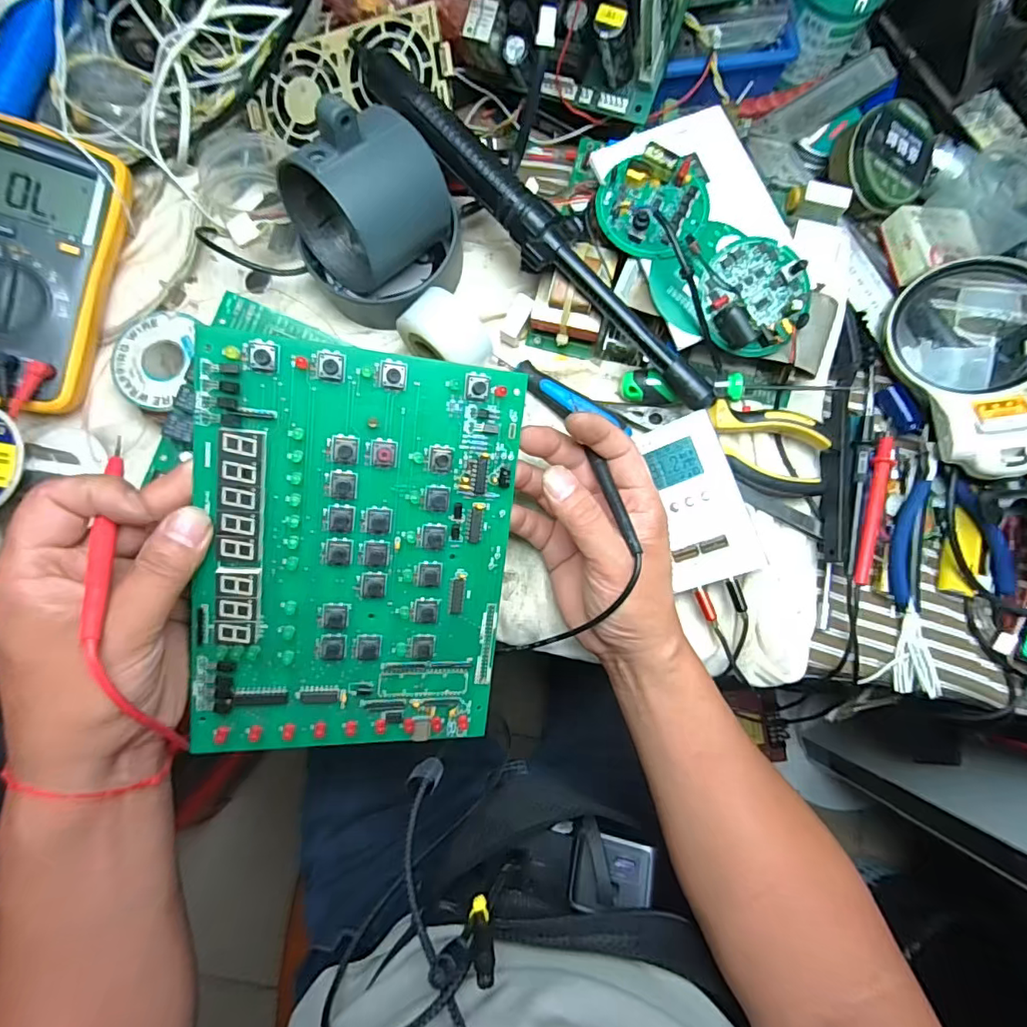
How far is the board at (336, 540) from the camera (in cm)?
27.6
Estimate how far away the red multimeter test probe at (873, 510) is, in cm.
34.6
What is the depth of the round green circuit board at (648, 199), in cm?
33.0
